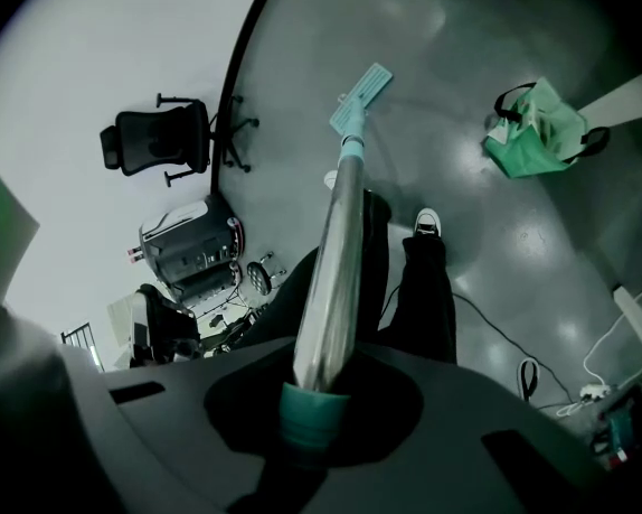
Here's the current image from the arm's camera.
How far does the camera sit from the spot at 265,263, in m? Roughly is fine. 1.70
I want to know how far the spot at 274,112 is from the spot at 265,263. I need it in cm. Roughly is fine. 133
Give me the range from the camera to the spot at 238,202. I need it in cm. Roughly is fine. 163
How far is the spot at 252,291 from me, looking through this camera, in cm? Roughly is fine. 236
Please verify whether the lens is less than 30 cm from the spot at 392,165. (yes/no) no
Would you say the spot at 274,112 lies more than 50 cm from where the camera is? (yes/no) yes
